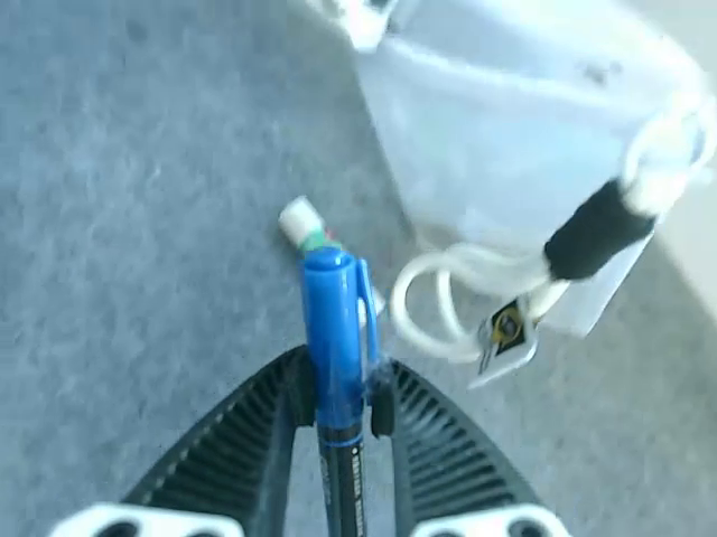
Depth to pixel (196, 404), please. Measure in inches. Estimated at 9.7 in.
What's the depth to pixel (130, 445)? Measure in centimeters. I'd estimate 22.9 cm.
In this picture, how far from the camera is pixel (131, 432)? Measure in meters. About 0.231 m from the camera.
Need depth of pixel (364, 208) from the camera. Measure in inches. Depth: 13.3 in.
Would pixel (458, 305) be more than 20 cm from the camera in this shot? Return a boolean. True
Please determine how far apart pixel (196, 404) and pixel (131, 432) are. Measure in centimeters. The distance is about 3.0 cm.
